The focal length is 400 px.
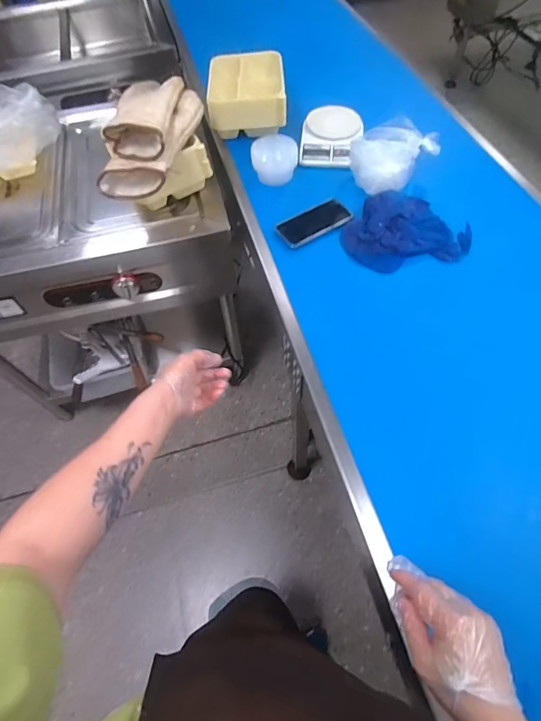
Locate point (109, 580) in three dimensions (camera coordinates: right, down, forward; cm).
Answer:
(-49.1, 67.3, 123.3)

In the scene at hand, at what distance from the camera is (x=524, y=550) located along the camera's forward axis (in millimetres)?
604

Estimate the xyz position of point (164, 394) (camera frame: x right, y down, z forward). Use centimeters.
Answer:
(-12.0, 3.8, 45.7)

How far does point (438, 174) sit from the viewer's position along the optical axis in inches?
35.66

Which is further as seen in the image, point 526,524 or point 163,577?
point 163,577

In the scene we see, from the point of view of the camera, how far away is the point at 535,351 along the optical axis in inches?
26.92

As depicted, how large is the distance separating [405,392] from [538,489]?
0.253 m

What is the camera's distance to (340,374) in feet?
2.600

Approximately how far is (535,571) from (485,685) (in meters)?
0.355

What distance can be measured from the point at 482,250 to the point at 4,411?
64.50 inches

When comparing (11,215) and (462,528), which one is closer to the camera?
(462,528)

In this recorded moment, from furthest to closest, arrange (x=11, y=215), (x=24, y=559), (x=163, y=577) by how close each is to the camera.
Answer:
1. (x=163, y=577)
2. (x=11, y=215)
3. (x=24, y=559)

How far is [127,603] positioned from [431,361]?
1120mm

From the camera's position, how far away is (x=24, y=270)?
2.946ft

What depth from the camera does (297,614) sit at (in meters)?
1.152

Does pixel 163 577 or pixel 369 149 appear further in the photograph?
pixel 163 577

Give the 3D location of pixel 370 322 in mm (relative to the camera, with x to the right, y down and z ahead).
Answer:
(194, -74, 783)

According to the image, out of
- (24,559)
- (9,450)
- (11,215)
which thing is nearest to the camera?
(24,559)

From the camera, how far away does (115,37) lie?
73.69 inches

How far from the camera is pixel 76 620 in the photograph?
3.866ft

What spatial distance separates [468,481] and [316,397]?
298mm

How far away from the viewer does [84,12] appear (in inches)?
69.50

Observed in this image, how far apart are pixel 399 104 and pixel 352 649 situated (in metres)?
1.473
